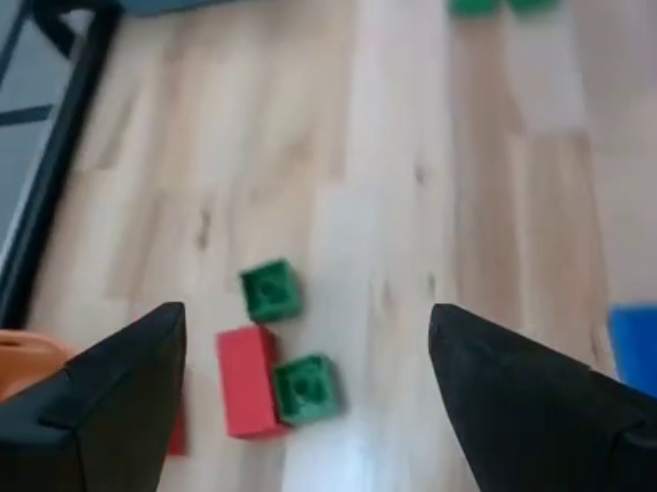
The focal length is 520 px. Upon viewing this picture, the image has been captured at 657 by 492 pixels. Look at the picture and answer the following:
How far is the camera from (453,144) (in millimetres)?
359

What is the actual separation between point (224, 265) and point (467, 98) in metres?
0.206

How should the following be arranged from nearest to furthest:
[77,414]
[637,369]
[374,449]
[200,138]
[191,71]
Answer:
[77,414] → [637,369] → [374,449] → [200,138] → [191,71]

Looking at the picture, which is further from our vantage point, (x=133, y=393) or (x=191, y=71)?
(x=191, y=71)

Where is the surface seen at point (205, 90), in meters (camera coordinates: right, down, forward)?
(-0.107, -0.134, 0.435)

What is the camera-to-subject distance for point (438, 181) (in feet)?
1.150

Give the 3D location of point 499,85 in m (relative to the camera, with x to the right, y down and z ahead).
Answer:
(0.116, -0.111, 0.369)

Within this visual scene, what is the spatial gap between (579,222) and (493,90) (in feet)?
0.365

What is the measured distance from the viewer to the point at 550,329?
299 mm

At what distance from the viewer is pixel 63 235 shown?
407 millimetres

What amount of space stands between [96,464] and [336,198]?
0.311 meters

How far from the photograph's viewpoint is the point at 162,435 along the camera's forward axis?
8.5cm

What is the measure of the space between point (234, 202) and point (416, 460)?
0.695 feet

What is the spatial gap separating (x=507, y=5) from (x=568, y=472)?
0.399 m

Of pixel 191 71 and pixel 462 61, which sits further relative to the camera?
pixel 191 71

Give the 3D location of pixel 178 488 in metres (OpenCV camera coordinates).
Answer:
(-0.091, 0.147, 0.306)

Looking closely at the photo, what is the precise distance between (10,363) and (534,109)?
386 mm

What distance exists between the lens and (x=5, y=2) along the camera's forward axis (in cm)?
222.4

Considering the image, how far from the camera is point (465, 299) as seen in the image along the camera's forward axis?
1.035 feet

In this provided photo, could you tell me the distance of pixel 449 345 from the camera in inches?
3.94

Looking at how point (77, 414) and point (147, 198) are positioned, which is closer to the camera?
point (77, 414)

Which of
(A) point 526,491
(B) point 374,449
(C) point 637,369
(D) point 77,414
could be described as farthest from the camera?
(B) point 374,449

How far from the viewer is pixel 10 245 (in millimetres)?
394
